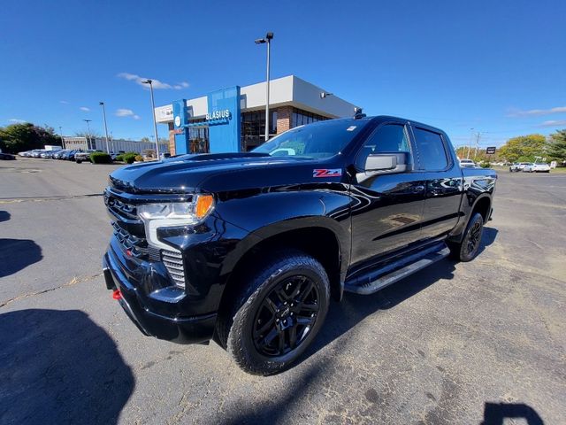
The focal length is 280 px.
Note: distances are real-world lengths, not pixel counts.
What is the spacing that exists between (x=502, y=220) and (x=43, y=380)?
32.1ft

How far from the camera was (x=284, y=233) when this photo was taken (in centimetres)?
197

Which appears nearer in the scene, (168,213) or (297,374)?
(168,213)

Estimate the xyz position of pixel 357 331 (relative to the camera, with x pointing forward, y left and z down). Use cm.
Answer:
(259, -69, 110)

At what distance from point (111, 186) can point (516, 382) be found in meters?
3.34

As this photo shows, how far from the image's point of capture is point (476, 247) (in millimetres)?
4598

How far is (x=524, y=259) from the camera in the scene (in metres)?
4.64

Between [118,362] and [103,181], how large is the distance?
553 inches

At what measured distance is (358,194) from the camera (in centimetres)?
229

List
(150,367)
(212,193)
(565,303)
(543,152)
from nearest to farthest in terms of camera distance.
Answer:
(212,193)
(150,367)
(565,303)
(543,152)

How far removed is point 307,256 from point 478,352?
5.64 ft

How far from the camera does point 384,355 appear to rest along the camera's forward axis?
7.52 feet

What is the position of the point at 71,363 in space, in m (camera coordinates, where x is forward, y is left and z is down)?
(2.07, 1.58, 1.12)

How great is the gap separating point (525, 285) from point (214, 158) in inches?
167

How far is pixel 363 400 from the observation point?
6.14 ft

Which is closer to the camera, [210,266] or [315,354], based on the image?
[210,266]

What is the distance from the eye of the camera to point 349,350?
234cm

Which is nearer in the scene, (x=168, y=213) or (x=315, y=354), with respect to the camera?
(x=168, y=213)

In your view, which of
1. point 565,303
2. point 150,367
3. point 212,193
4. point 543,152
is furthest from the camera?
point 543,152

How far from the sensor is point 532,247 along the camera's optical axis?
5.33m

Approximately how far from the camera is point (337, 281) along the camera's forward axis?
2367 mm

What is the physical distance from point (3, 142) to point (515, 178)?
8859 cm

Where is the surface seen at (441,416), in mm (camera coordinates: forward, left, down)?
(1762, -1003, 1288)
